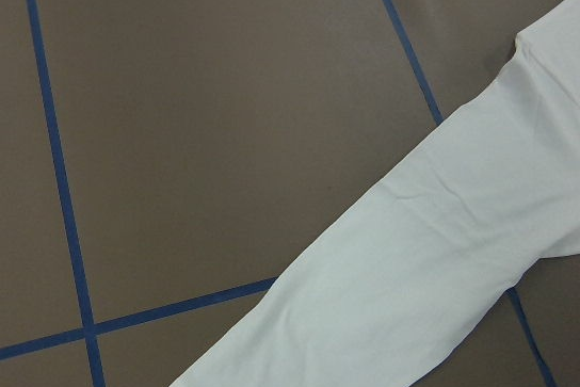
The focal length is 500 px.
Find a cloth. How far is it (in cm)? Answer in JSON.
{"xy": [391, 287], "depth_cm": 47.6}
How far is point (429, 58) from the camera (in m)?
0.566
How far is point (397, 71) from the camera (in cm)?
55.6
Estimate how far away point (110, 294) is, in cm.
45.7
